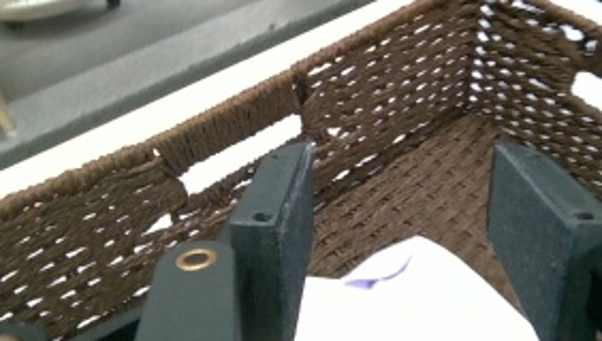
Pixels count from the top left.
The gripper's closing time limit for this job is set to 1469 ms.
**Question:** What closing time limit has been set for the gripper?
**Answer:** 1469 ms

**Question:** Who is nearer to the camera, the spot at pixel x=103, y=180 or the spot at pixel x=413, y=169?
**Answer:** spot at pixel x=103, y=180

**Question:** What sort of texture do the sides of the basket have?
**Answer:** They have an open woven texture with lots of small gaps.

**Question:** The pale cloth at x=442, y=322 is it farther from camera than the basket wall at x=383, y=90?
**Answer:** no

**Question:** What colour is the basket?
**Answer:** Dark brown

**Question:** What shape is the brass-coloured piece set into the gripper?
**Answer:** A round ring

**Question:** Could you estimate how far the spot at pixel x=400, y=47 is from the camera in millimeters? Leave out the unit.
**Answer:** 286

